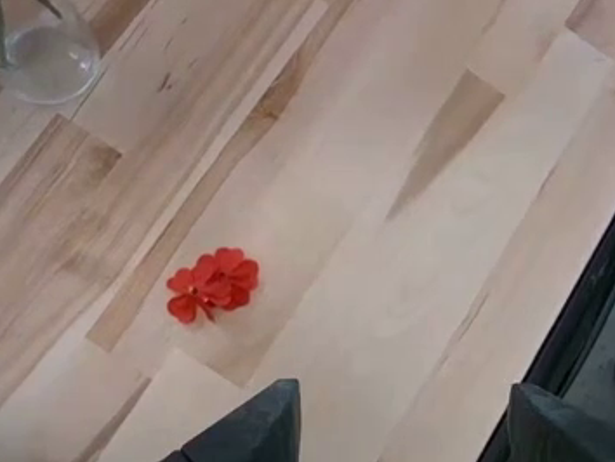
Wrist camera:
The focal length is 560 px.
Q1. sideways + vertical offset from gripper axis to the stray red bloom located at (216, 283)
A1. left by 0.092m, down by 0.037m

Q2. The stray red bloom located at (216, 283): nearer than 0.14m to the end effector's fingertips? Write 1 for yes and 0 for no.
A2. 0

